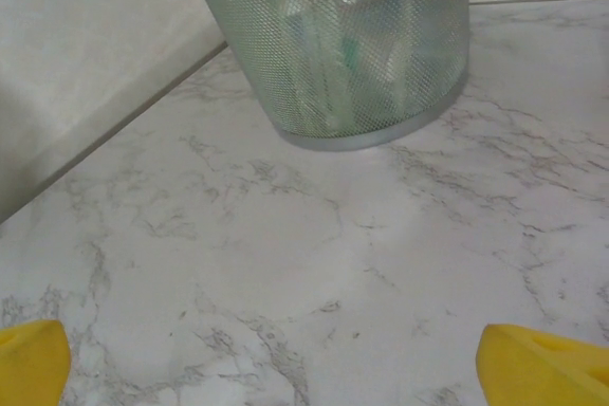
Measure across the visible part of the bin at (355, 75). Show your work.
Actual span ≈ 21.6 cm
Opposite edges: (226, 38), (468, 38)
Span in pixels = 468 - 226 = 242 px
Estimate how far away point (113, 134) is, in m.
0.679
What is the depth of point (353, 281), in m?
0.283
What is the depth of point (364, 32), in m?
0.308
